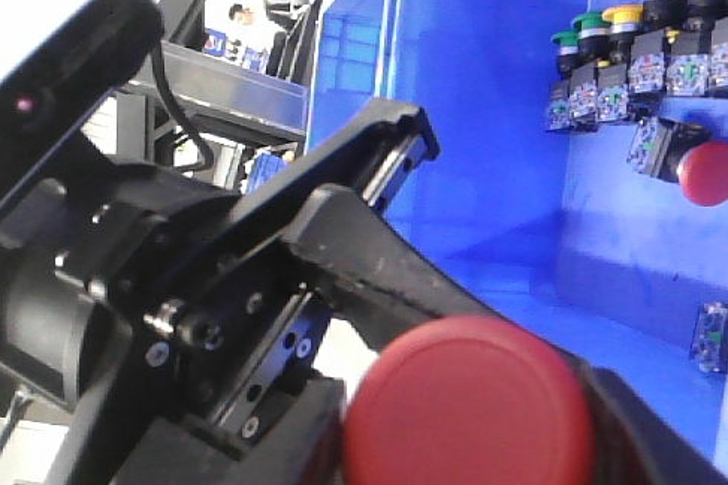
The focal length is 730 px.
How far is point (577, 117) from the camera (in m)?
0.56
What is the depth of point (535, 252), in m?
0.62
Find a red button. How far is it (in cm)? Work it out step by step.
Position in the image: (471, 439)
Edges: (344, 452), (594, 452)
Span in pixels = 594 - 344 = 250 px
Physical span ≈ 3.4 cm
Distance from the camera = focal length × physical span / span in pixels = 730 × 3.4 / 250 = 9.9 cm
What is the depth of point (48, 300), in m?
0.17
